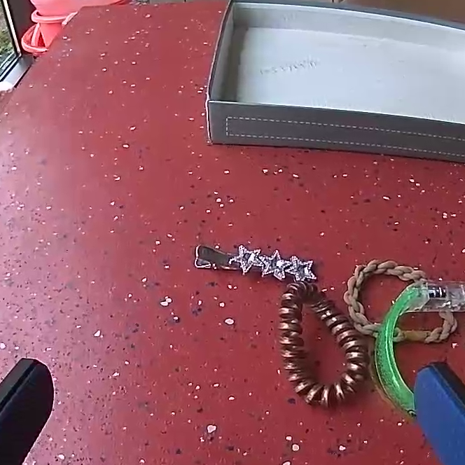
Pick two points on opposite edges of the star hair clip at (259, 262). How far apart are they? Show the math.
Actual size ≈ 6.2 cm
Edges: (194, 253), (313, 270)
Apparent size = √((313 - 194)² + (270 - 253)²) = 120 px
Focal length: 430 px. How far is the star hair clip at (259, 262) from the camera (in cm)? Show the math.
Distance from the camera = focal length × actual size / apparent size = 430 × 6.2 / 120 = 22.2 cm
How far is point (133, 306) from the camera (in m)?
0.215
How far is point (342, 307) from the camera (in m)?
0.213
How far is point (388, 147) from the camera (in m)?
0.282
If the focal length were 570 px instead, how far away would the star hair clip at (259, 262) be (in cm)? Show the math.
Distance from the camera = focal length × actual size / apparent size = 570 × 6.2 / 120 = 29.4 cm
